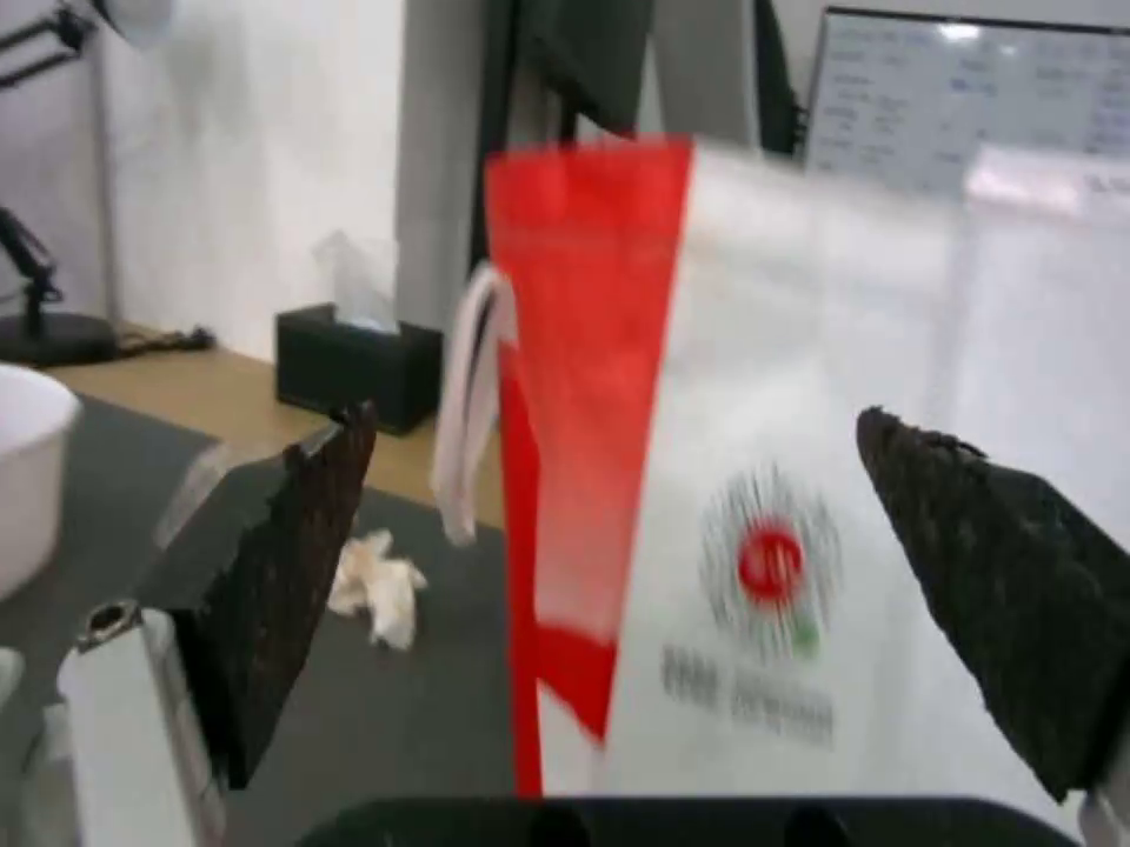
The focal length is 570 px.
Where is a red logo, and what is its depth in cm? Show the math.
Position in the image: (771, 564)
Opposite edges: (737, 555), (802, 573)
Size in pixels = sqrt((802 - 737)^2 + (573 - 555)^2) = 67 px
Physical size ≈ 2.1 cm
Depth = focal length * physical size / size in pixels = 570 * 2.1 / 67 = 17.9 cm
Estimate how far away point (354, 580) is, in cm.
46.6
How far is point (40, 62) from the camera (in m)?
0.784
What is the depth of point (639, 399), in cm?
19.5
